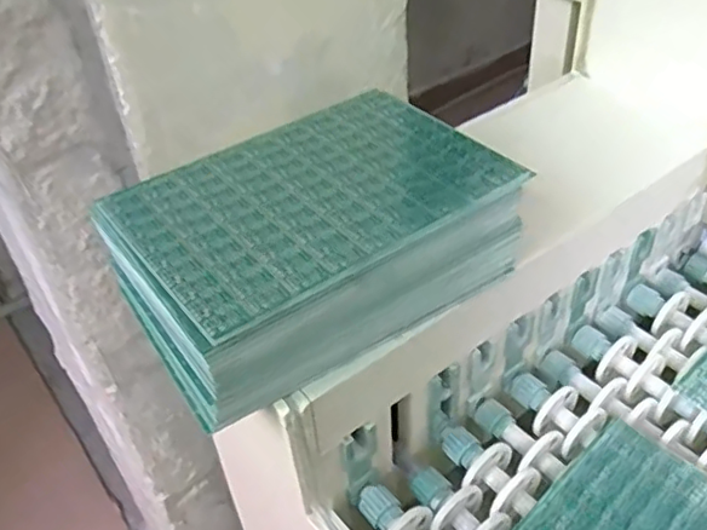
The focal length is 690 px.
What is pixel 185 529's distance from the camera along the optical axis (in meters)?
1.03

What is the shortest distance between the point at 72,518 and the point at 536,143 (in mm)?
1386

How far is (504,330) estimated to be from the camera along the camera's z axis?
1.494 ft

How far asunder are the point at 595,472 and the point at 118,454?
35.49 inches

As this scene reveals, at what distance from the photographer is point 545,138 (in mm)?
537

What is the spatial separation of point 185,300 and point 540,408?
0.876 ft

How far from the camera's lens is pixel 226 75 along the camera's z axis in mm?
681

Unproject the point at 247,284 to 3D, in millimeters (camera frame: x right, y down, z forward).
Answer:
(-50, 9, 325)

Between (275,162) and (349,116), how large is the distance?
0.07 m

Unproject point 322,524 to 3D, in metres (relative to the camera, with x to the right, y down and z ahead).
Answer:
(-0.019, 0.156, 0.414)

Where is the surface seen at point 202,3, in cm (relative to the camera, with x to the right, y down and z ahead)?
(-13.4, -23.3, 61.2)

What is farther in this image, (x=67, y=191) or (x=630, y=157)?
(x=67, y=191)

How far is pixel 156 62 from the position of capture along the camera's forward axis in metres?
0.61

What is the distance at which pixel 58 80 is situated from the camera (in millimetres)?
590

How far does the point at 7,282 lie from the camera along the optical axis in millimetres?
2106

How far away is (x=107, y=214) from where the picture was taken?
0.38 metres

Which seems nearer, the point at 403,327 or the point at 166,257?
the point at 166,257

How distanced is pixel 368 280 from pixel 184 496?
0.75 metres

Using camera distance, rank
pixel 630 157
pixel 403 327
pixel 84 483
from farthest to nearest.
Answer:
pixel 84 483 → pixel 630 157 → pixel 403 327

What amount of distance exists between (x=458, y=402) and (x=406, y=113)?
0.20 m

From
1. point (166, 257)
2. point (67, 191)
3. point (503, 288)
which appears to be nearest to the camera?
point (166, 257)

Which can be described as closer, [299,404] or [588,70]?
[299,404]

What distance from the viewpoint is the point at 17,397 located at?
1646 mm
